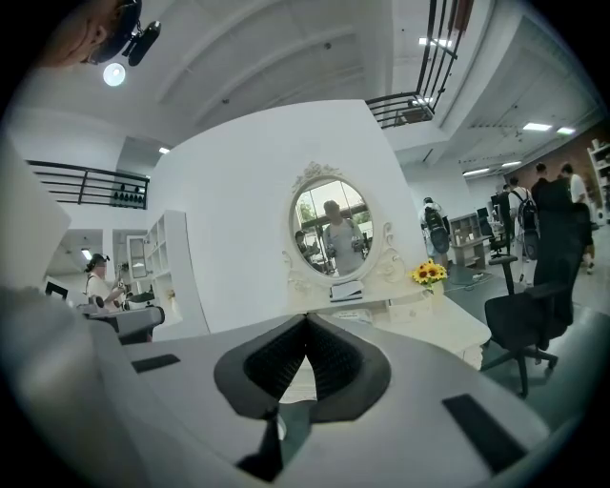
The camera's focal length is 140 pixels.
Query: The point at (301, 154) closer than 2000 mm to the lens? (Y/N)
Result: Y
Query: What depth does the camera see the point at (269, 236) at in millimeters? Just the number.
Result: 912
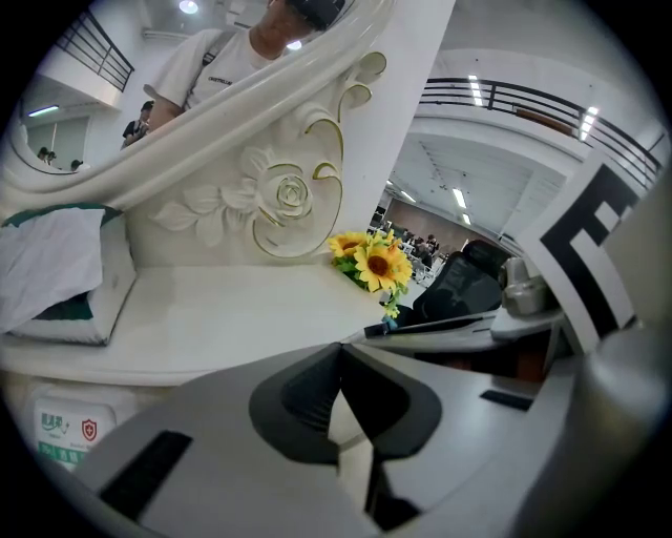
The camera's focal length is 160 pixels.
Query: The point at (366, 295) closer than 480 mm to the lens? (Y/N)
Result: Y
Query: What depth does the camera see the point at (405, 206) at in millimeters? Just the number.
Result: 4653
